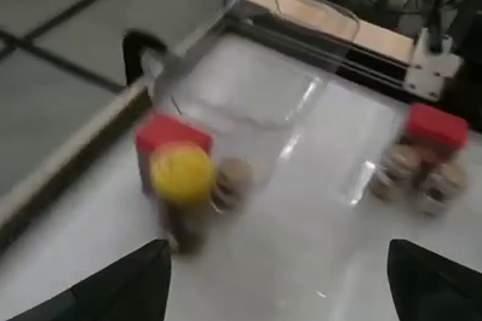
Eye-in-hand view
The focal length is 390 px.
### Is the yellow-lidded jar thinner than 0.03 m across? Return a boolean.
False

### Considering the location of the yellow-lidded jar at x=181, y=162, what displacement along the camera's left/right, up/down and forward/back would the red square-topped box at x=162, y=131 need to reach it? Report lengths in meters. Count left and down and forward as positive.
(-0.025, 0.033, -0.048)

